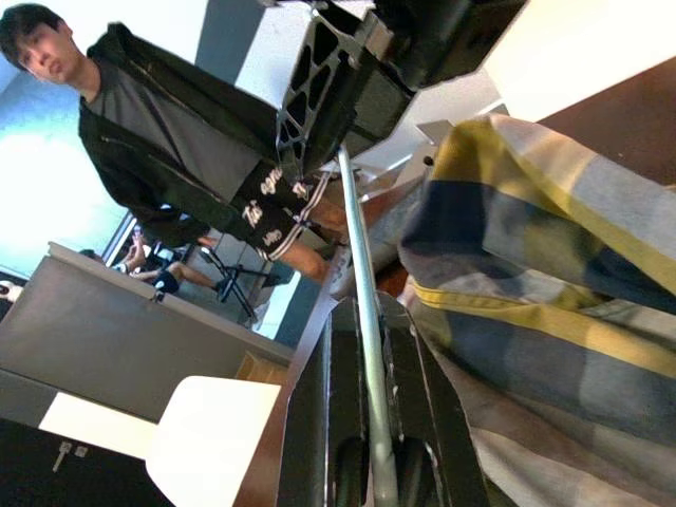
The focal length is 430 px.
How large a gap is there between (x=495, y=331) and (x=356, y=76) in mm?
137

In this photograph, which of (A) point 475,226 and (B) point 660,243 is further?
(A) point 475,226

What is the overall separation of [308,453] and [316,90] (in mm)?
128

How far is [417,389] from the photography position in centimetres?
7.6

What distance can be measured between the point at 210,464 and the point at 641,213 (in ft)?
3.851

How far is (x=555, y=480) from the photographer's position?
0.473 feet

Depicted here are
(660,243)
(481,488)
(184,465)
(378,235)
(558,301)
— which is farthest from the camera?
(184,465)

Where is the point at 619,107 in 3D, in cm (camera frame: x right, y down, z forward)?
(20.5, -10.6, 31.7)

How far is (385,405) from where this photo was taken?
7.5cm

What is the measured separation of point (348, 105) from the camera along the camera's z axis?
0.528 feet

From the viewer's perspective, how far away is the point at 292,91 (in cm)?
17.2

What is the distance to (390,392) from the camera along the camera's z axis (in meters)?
0.076

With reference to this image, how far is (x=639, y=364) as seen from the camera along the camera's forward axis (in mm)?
164

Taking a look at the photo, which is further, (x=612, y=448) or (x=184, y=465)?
(x=184, y=465)

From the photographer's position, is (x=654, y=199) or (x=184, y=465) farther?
(x=184, y=465)

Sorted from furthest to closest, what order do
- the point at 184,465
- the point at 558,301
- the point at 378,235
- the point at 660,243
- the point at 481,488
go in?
the point at 184,465 > the point at 378,235 > the point at 558,301 > the point at 660,243 > the point at 481,488

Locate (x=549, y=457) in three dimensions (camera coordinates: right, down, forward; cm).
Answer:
(7.4, 7.3, 15.2)

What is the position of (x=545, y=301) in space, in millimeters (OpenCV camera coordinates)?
(100, 24, 210)

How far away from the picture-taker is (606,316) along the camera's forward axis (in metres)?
0.193

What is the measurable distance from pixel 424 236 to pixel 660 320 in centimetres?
11.7

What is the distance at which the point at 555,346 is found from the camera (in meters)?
0.188

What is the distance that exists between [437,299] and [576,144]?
10.0cm

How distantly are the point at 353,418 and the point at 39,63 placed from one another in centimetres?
149.5
